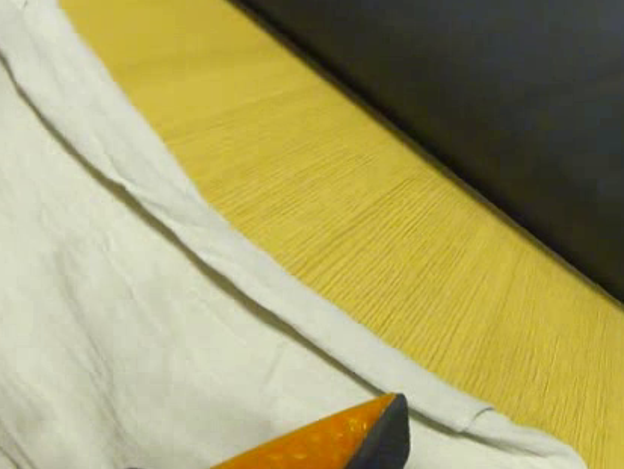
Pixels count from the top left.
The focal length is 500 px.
The spot at pixel x=550, y=292 appears at a camera distance of 39.8 centimeters.
In camera coordinates, the spot at pixel x=274, y=14 has a depth of 55.5 centimeters.
The spot at pixel x=204, y=434 lies at roughly 18.4 centimeters from the camera.
The estimated depth of the spot at pixel x=213, y=391 from the camera is 20.4 centimeters.
